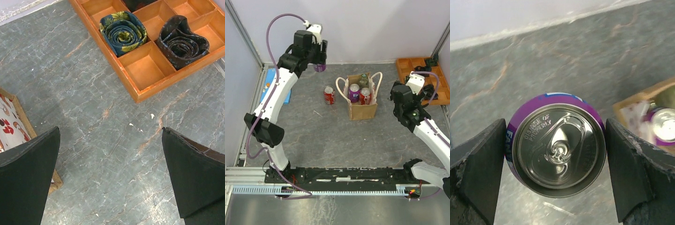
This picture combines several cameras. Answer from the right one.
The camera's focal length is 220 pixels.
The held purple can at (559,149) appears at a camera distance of 13 centimeters.
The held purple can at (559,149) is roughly 6 centimeters across.
